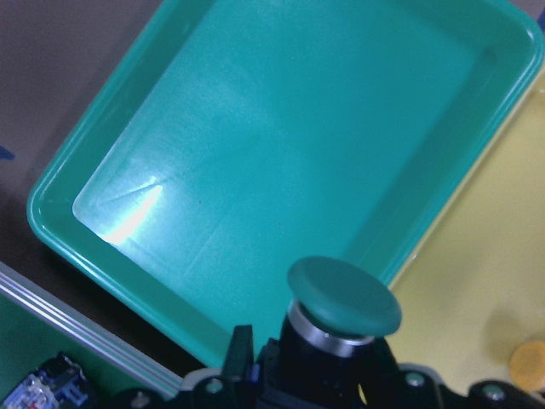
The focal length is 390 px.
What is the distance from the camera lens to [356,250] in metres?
0.30

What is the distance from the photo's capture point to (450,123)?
0.996 feet

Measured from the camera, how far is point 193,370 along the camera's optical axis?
308mm

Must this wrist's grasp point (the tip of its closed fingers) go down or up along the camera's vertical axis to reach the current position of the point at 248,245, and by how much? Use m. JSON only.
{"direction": "up", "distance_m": 0.025}

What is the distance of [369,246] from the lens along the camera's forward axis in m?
0.30

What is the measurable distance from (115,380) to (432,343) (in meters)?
0.23

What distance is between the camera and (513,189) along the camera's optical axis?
30.9 centimetres

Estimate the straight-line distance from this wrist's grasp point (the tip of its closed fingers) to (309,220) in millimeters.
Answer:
157

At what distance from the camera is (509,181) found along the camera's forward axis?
1.014 ft

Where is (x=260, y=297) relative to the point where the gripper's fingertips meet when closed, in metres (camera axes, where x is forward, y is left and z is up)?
(0.148, 0.024, -0.015)

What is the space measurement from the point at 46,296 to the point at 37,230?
54 millimetres

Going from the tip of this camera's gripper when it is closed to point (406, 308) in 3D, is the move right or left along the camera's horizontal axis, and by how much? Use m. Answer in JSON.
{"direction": "right", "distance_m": 0.091}

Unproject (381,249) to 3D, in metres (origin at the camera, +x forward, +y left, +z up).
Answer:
(0.294, -0.077, -0.036)

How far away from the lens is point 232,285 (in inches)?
12.15

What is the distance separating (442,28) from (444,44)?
0.01 metres

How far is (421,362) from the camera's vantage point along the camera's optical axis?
1.016ft

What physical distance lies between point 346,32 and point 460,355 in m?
0.27

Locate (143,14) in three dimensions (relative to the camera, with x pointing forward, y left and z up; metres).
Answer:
(0.315, 0.108, 0.150)

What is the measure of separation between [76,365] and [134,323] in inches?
2.49

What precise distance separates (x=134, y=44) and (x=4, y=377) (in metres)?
0.24

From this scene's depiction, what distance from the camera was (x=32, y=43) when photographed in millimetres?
314

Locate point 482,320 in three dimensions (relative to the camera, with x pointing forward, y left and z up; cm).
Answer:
(31.0, -16.2, -9.4)
